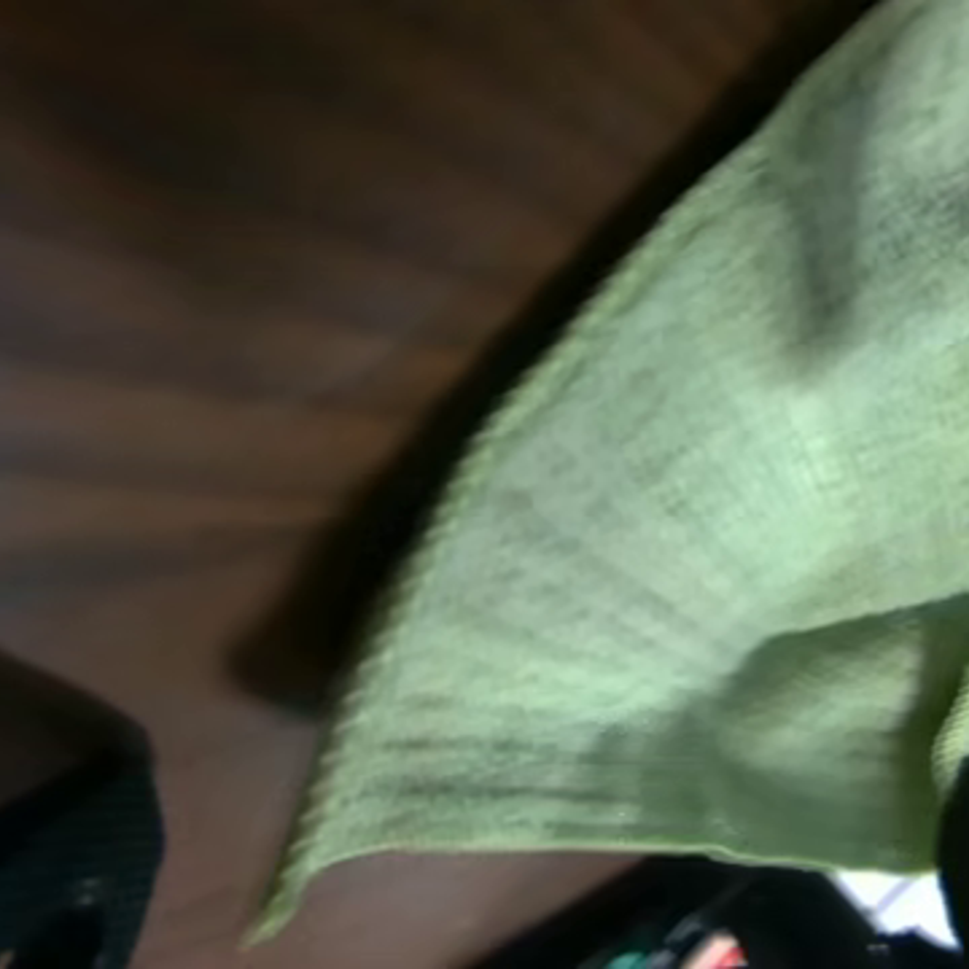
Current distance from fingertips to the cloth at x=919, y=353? 9 centimeters
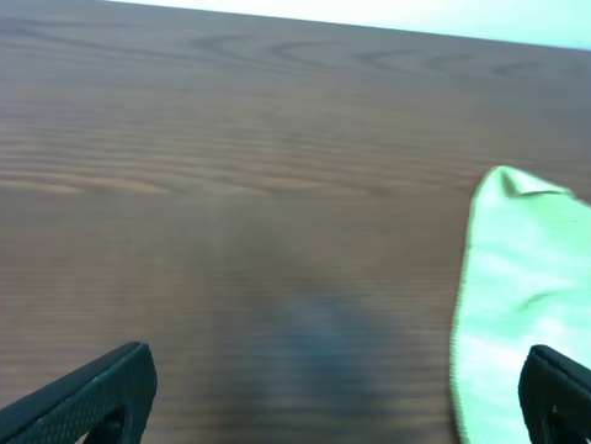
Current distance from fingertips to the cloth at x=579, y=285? 29 centimeters
